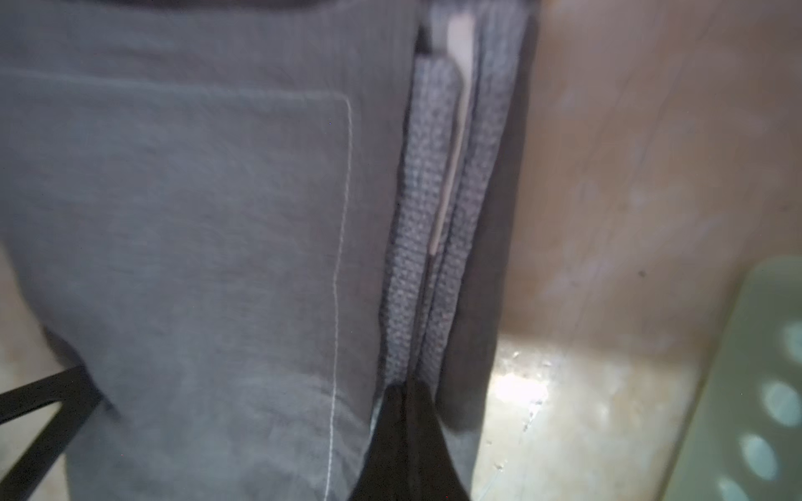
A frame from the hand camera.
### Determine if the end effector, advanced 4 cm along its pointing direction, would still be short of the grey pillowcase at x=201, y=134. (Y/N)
N

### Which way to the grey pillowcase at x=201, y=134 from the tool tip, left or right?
Pretty sure it's left.

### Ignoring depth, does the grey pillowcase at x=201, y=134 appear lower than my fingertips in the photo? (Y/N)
N.

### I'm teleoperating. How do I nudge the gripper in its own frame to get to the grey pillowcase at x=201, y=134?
Shift 6.1 cm left, 7.9 cm up and 2.7 cm forward.

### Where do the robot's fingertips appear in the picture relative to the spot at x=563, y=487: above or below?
In the picture, the robot's fingertips are above the spot at x=563, y=487.

